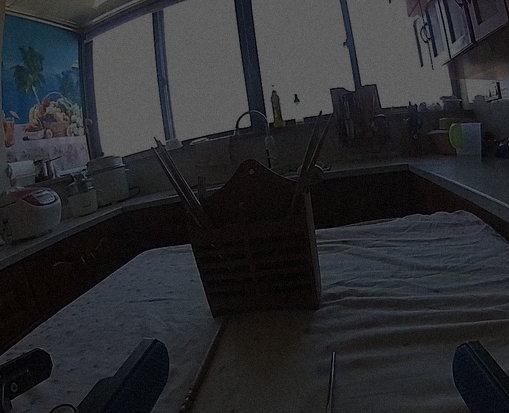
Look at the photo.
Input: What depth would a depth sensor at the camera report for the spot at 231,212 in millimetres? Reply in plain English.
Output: 447 mm from the camera.
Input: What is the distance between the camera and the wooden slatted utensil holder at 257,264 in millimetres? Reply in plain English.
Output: That's 398 mm.
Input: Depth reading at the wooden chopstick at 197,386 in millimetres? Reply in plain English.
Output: About 278 mm from the camera.
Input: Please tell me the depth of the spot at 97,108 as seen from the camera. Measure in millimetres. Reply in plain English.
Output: It's about 2466 mm away.
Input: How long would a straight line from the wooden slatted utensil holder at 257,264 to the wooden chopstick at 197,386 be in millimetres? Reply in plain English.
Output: They're about 163 mm apart.
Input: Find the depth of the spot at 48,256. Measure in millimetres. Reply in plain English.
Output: I'd estimate 1178 mm.
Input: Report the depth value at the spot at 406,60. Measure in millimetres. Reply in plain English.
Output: That's 1893 mm.
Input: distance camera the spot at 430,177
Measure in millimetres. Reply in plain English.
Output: Estimated at 986 mm.
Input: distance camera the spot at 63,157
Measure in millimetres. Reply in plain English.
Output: About 2142 mm from the camera.
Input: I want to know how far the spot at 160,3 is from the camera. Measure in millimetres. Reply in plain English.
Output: I'd estimate 2178 mm.
